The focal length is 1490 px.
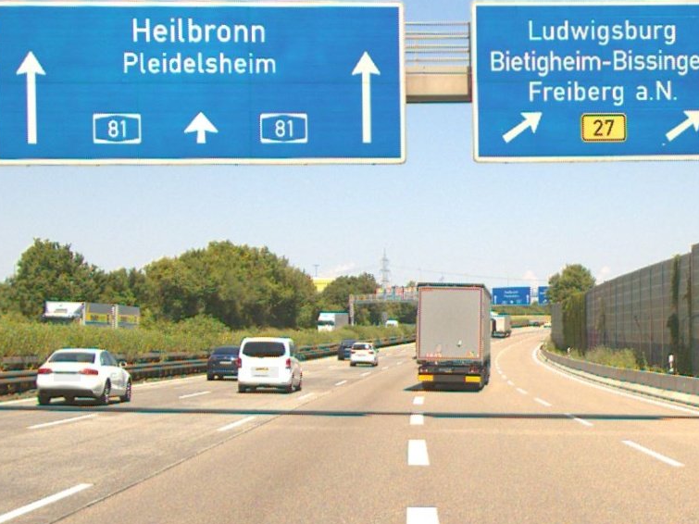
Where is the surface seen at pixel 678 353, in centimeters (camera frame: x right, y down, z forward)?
(1357, 356, 6087)

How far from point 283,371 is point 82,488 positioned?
111 feet

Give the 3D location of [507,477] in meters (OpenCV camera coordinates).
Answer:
(1.98, 2.57, 18.57)

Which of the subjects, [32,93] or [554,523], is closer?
[554,523]

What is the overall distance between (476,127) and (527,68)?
1.74 m

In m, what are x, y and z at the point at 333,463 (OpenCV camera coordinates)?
(-0.22, 2.67, 20.83)

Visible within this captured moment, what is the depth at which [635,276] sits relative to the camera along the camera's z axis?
3026 inches

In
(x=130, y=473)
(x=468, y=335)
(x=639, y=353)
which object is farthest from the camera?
(x=639, y=353)

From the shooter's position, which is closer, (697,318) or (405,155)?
(405,155)

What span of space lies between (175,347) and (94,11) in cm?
3924

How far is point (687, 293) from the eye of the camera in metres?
59.2

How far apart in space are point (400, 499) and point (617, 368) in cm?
5419

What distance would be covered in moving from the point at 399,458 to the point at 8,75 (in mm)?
16920

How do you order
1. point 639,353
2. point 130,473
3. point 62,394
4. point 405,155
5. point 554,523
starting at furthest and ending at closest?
point 639,353, point 62,394, point 405,155, point 130,473, point 554,523

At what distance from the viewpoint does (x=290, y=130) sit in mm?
34608

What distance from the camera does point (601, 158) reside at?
34.3 m

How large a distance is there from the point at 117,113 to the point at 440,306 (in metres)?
23.7

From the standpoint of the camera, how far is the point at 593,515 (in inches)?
566

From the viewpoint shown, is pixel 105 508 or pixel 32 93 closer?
pixel 105 508

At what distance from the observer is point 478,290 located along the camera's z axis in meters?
56.0

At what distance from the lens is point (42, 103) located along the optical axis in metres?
35.0

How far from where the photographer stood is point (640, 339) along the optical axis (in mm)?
74497

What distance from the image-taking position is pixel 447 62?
117 feet
